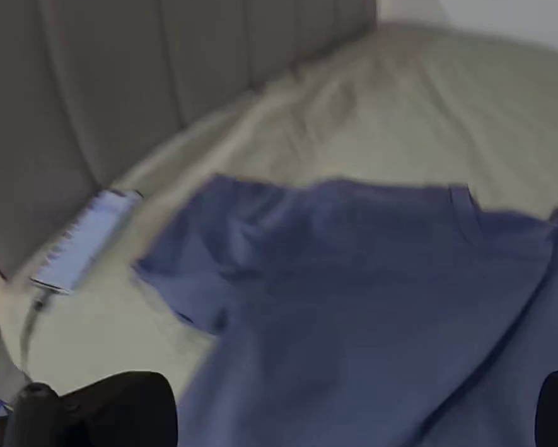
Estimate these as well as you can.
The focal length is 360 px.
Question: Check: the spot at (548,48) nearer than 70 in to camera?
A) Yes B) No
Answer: A

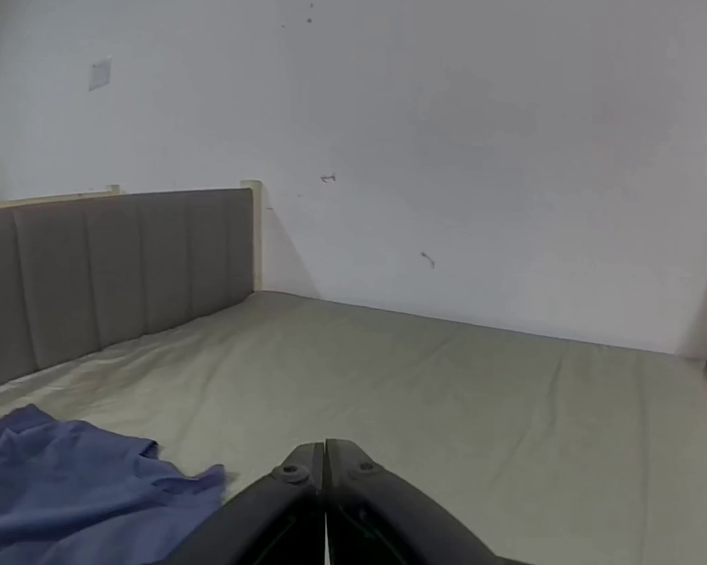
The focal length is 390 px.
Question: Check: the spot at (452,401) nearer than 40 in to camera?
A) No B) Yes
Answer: B

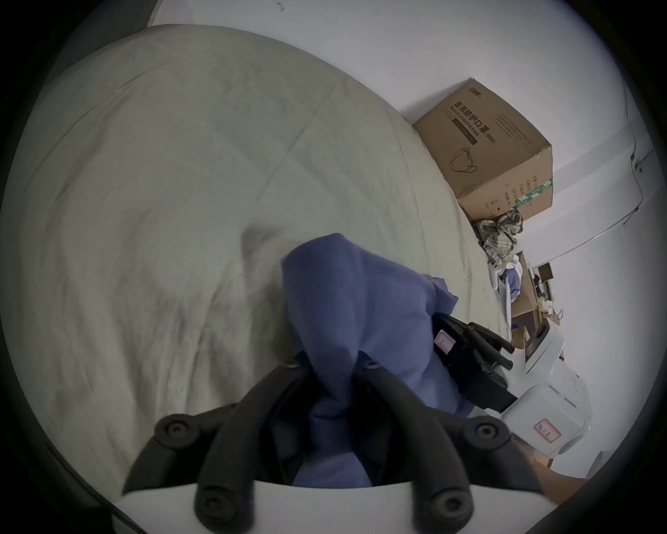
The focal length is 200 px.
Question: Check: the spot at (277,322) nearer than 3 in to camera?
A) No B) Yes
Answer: A

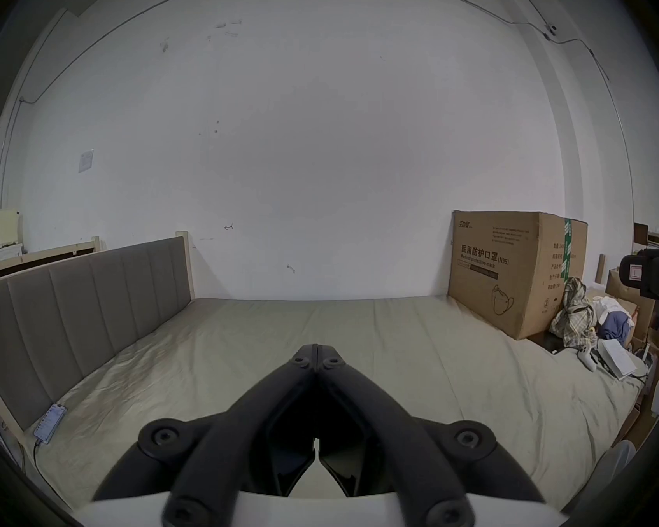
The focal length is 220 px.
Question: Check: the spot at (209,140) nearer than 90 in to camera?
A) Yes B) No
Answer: A

